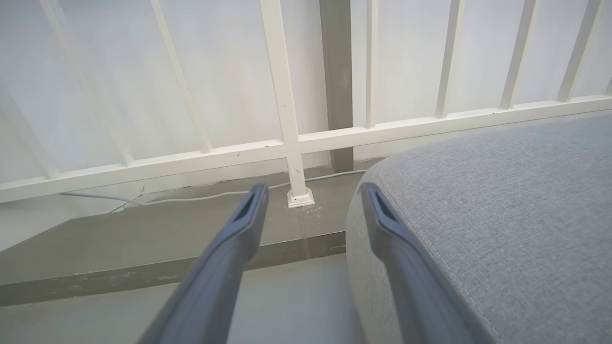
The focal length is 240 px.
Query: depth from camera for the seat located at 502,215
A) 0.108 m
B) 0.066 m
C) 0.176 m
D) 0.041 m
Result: C
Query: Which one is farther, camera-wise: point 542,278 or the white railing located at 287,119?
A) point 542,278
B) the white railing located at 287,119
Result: B
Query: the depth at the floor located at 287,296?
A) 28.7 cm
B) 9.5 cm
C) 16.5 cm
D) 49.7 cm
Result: D
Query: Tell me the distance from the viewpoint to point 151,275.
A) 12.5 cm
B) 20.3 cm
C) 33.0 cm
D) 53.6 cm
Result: D
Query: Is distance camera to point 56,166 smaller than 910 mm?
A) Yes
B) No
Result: A
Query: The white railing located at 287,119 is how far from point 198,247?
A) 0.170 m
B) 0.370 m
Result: B
